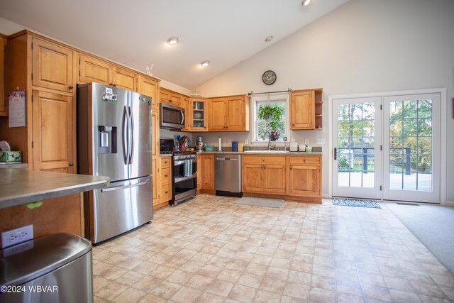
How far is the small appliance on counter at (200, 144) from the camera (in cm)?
557.4
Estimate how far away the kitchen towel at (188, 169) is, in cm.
461.3
